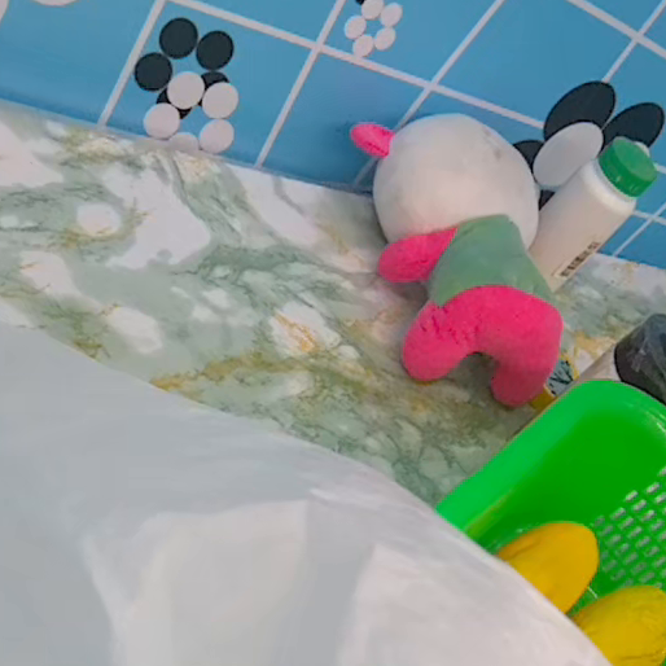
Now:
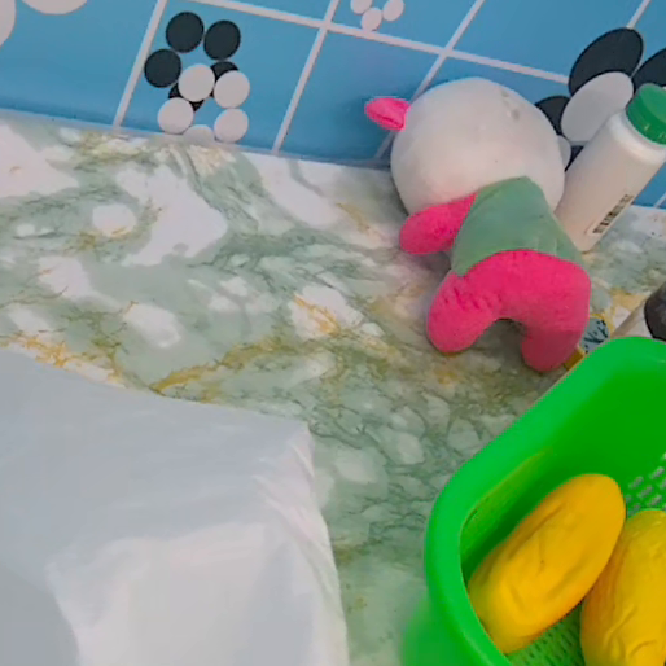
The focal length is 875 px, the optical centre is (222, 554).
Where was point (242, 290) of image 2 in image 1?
[224, 302]
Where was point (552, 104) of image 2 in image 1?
[527, 147]
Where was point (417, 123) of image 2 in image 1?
[402, 153]
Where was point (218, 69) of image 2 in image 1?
[208, 78]
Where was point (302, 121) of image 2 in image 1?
[287, 138]
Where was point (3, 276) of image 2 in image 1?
out of view
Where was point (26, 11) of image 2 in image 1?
out of view
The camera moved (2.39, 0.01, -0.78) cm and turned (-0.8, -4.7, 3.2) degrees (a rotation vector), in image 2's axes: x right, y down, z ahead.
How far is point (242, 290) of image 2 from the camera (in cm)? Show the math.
In image 1: (224, 302)
Lens distortion: small, but non-square pixels can throw off triangulation
Depth by eye ≈ 52.4 cm
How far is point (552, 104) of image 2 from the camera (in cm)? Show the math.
In image 1: (527, 147)
Lens distortion: small, but non-square pixels can throw off triangulation
Depth by eye ≈ 65.5 cm
